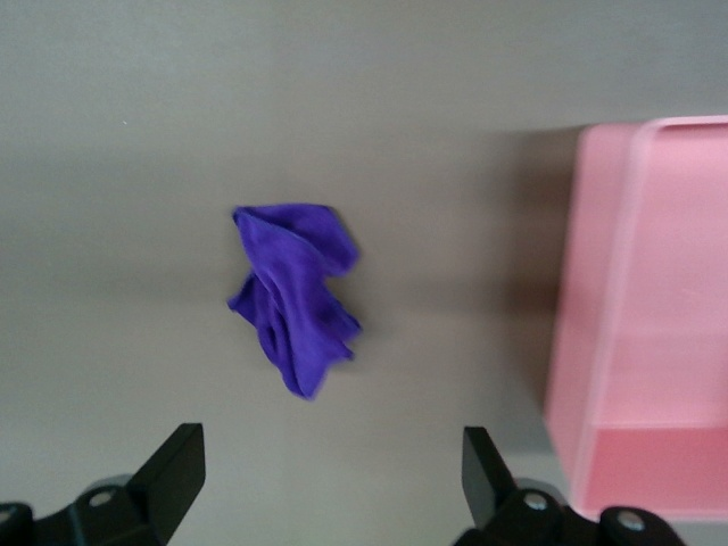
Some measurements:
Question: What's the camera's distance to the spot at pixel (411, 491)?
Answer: The spot at pixel (411, 491) sits about 50.1 cm away.

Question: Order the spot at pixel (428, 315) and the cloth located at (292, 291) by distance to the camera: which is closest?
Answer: Closer: the cloth located at (292, 291)

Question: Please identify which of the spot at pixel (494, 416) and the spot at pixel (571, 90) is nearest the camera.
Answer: Looks like the spot at pixel (571, 90).

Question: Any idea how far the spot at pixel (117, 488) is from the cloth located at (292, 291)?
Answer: That's roughly 23.9 cm.

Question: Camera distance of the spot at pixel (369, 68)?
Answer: Maybe 33.7 cm.

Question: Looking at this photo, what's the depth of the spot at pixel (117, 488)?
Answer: The depth is 11.0 cm.

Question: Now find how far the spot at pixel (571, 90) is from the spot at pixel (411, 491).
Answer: My estimate is 43.7 cm.

